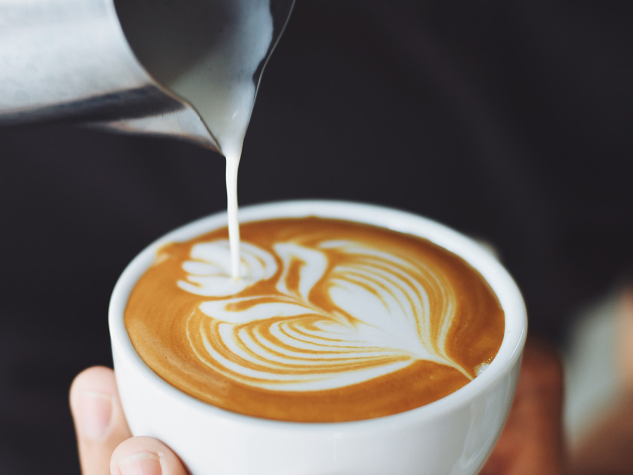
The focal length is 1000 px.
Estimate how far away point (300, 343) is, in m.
0.26
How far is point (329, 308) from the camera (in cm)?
27.1
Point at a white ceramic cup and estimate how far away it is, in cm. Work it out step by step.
Pixel: (326, 453)
Edges: (126, 418), (508, 407)
Size in the image = √((508 − 126)² + (418 − 407)²) = 382 px
True size ≈ 8.9 cm
Depth = focal length × true size ÷ size in the image = 1000 × 8.9 ÷ 382 = 23.3 cm
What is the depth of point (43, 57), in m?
0.21
